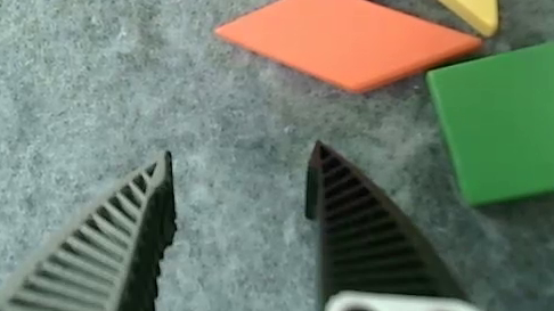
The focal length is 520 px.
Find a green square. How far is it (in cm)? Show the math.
Pixel: (515, 116)
Opposite edges: (503, 54), (535, 194)
Apparent size = √((535 - 503)² + (194 - 54)²) = 144 px
Real size ≈ 3.2 cm
Distance from the camera = focal length · real size / apparent size = 520 · 3.2 / 144 = 11.6 cm
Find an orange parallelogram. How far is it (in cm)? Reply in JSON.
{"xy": [350, 38], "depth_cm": 13.5}
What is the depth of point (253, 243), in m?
0.146
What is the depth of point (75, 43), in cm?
17.6
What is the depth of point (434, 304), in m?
0.072
